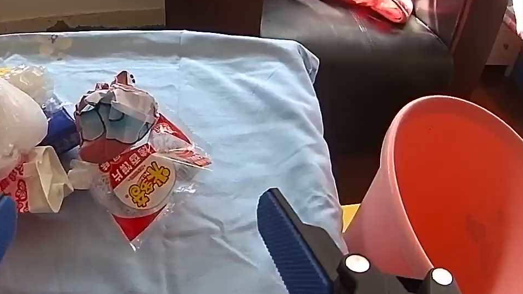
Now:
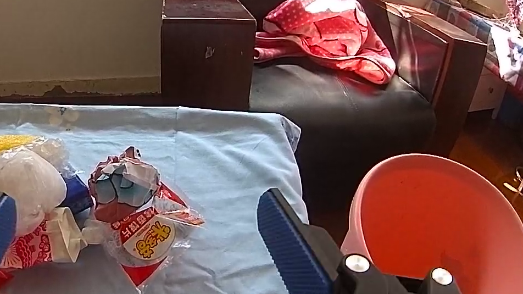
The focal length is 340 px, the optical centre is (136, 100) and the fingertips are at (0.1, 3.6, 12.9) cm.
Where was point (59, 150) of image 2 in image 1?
[41, 80]
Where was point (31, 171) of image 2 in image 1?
out of view
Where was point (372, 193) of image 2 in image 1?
[401, 137]
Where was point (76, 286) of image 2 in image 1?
[62, 237]
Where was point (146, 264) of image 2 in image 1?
[141, 214]
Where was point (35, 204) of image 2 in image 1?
[5, 143]
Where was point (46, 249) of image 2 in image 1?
[22, 197]
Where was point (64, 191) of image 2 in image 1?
[45, 127]
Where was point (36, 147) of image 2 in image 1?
[13, 77]
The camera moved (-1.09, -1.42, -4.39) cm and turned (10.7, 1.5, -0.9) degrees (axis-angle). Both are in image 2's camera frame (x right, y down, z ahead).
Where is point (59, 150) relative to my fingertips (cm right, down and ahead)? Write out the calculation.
In image 1: (41, 80)
Lens distortion: small
With the camera's turn undone = (41, 80) rotated by (-10.7, -1.5, 0.9) degrees = (31, 142)
Disparity in x = 31 - 59 = -28 px
Pixels from centre = 31 - 136 = -105 px
Depth = (focal length * move right - pixels from centre * move ahead) / disparity = (340 * (-1.09) - (-105) * (-4.39)) / (-28) = (-370.6 - 460.95) / (-28) = -831.55 / (-28) = 29.7 cm
Right of the camera: about -6.9 cm
Down from the camera: about 4.5 cm
Offset = (right, down, depth) - fingertips = (-6.9, 4.5, 29.7) - (0.1, 3.6, 12.9) = (-7.0, 0.9, 16.8) cm
Would the fingertips close on that exact spot? no
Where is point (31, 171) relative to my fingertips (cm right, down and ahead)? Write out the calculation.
In image 1: out of view, so can't triangulate
Depth by eye: about 21.9 cm
Right of the camera: about -7.1 cm
Down from the camera: about 4.8 cm
Offset = (right, down, depth) - fingertips = (-7.1, 4.8, 21.9) - (0.1, 3.6, 12.9) = (-7.2, 1.2, 9.0) cm
Would the fingertips close on that exact spot? no
